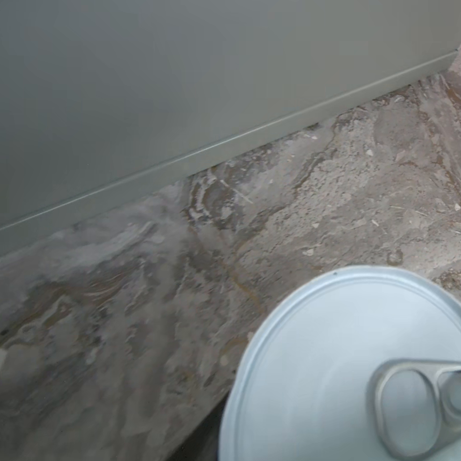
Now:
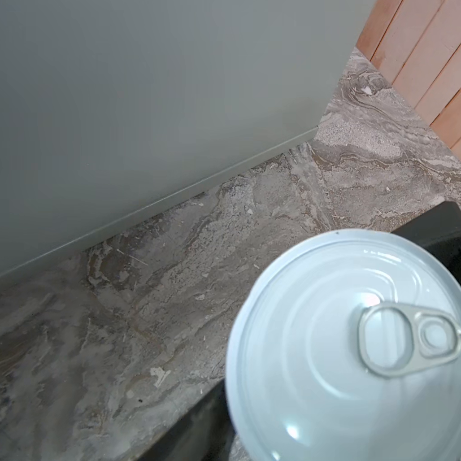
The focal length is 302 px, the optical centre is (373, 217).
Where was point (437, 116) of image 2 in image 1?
out of view
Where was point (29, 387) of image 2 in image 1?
[121, 330]
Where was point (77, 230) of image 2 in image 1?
[177, 147]
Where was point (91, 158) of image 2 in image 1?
[184, 26]
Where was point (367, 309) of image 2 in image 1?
moved
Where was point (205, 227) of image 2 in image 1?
[317, 166]
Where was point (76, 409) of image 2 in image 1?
[166, 367]
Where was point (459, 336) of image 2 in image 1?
moved
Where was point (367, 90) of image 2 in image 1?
out of view
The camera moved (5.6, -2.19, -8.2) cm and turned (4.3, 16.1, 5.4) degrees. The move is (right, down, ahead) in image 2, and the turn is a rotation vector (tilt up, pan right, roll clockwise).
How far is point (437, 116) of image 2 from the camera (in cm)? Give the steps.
In image 1: out of view, so can't triangulate
Depth by eye ≈ 64.2 cm
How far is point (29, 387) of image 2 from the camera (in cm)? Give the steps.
In image 1: (121, 330)
Lens distortion: small, but non-square pixels can throw off triangulation
Depth by eye ≈ 19.7 cm
